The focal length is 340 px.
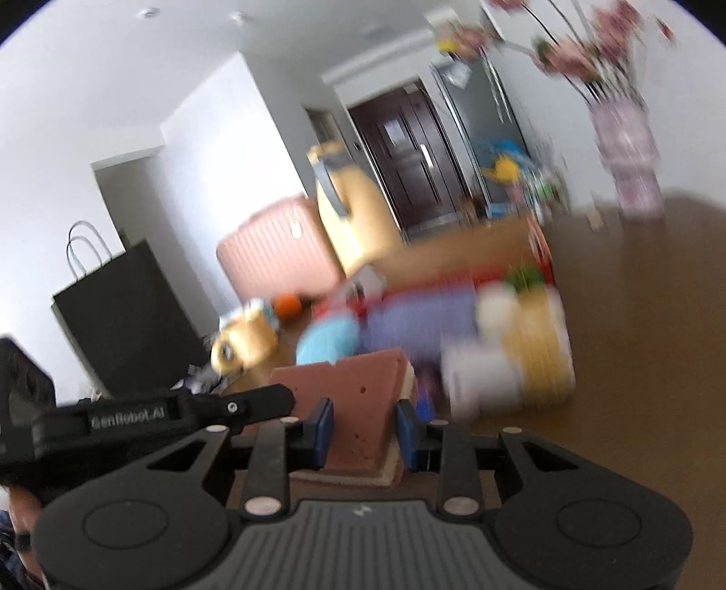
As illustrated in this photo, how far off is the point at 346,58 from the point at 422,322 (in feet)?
15.484

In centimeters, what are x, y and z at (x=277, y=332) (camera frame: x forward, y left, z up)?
(71.7, 18.7, -1.5)

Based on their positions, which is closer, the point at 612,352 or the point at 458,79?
the point at 612,352

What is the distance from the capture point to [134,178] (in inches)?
127.32

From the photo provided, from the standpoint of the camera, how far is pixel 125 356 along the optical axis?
21.42 inches

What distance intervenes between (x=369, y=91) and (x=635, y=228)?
4.854m

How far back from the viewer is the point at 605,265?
1.267 feet

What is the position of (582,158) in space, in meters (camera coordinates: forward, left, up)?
(1.227, -1.053, 0.806)

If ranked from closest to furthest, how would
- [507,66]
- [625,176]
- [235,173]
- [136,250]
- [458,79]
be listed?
[625,176]
[136,250]
[507,66]
[458,79]
[235,173]

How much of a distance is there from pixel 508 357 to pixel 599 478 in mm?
198

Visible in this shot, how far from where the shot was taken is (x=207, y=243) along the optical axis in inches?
134.77

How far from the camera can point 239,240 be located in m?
0.763

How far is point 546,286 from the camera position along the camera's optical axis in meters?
0.345

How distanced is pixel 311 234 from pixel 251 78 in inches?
110.24

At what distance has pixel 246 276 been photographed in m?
0.808

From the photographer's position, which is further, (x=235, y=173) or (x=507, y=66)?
(x=235, y=173)

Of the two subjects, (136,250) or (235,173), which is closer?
(136,250)

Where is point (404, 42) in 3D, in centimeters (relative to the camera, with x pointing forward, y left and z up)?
(328.9, -54.8, 376.0)

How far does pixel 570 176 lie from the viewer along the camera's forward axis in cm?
153.6

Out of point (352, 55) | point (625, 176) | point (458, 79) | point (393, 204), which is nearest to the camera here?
point (625, 176)

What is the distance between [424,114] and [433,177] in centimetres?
95.0

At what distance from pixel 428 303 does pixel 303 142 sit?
127.86 inches

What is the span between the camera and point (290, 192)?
2868 mm
